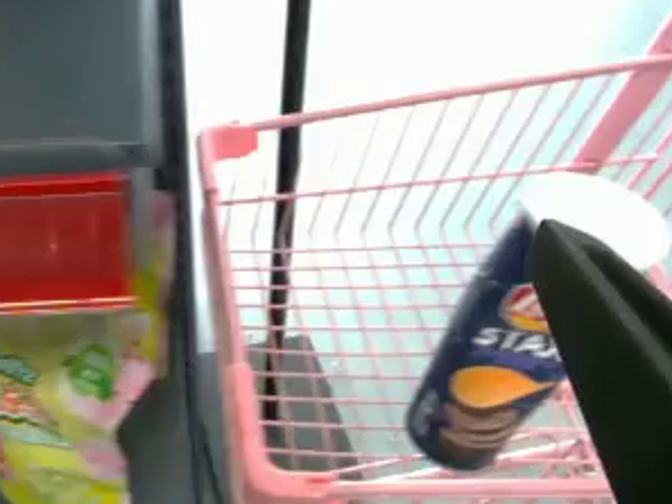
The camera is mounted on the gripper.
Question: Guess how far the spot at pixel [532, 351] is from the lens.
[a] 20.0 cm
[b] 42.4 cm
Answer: [b]

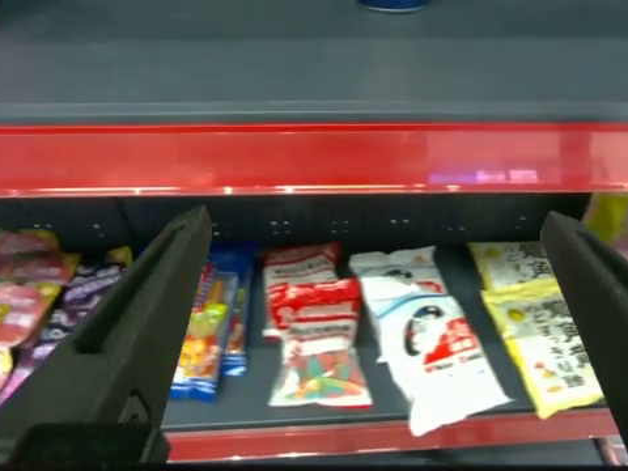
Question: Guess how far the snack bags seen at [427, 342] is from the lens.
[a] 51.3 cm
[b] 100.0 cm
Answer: [a]

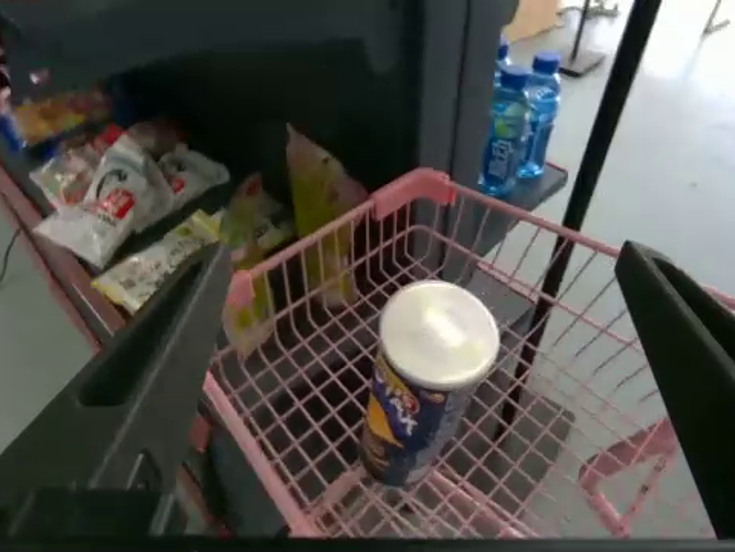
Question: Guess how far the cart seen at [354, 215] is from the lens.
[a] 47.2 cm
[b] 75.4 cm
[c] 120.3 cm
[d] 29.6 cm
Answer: [a]

